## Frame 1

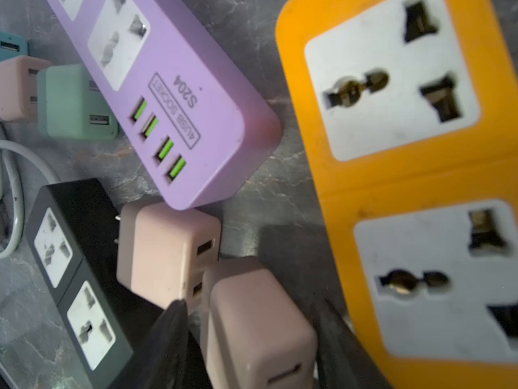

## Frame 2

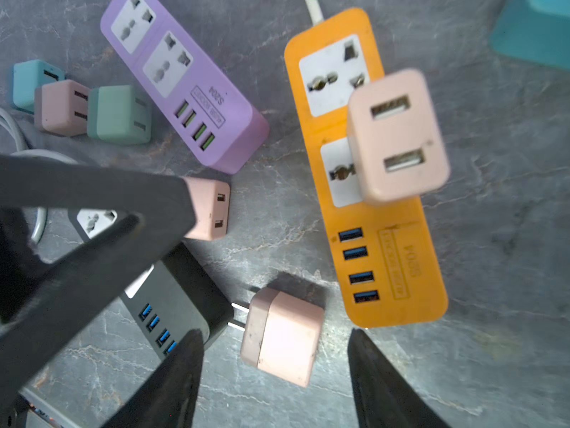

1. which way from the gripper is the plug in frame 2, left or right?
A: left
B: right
B: right
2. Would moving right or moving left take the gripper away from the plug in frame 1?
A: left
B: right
B: right
